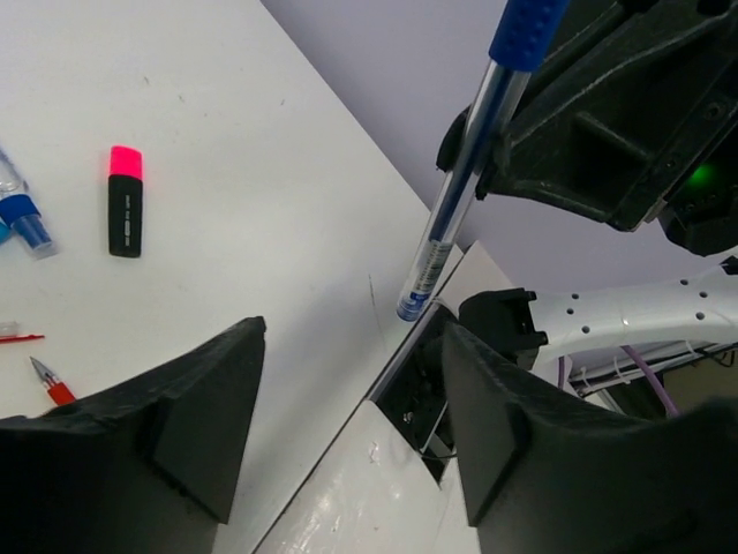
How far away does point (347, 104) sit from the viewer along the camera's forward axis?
2.417 ft

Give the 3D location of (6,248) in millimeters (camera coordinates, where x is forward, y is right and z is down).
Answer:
(320, -260, -23)

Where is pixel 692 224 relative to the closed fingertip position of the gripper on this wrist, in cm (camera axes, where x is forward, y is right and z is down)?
(9.7, 18.4, -4.8)

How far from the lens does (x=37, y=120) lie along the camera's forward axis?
1.236 feet

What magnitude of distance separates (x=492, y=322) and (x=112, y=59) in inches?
18.30

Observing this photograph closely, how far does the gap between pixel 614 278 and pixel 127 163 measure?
26.06 inches

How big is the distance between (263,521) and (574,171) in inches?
13.21

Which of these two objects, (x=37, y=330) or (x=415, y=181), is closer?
(x=37, y=330)

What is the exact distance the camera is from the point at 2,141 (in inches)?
13.86

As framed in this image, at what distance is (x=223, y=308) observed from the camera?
41.0cm

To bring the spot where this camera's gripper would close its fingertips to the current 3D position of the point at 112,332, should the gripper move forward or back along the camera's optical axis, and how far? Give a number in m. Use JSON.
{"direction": "forward", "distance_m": 0.191}

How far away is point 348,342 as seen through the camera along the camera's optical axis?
19.21 inches

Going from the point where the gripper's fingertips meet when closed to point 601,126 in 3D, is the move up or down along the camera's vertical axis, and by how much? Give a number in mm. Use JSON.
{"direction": "up", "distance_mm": 62}

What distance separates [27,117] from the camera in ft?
1.225

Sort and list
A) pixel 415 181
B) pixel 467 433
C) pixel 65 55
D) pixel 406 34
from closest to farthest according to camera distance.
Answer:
pixel 467 433 < pixel 65 55 < pixel 406 34 < pixel 415 181

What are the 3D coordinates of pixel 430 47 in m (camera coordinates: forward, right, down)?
(0.640, 0.088, -0.331)

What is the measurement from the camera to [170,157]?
0.447m

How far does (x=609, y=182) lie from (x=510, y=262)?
0.615m

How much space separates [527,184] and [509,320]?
332mm

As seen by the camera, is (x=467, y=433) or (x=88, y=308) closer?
(x=467, y=433)

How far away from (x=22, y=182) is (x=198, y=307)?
156 mm

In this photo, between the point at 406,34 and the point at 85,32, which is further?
the point at 406,34

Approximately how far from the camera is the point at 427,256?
12.7 cm

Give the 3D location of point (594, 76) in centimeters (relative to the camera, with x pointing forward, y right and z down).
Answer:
(11.2, 5.6, -5.1)

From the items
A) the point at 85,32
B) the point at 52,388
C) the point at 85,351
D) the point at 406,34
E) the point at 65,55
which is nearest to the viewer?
the point at 52,388

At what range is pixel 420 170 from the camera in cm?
73.3

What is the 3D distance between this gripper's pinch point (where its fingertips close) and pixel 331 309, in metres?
0.345
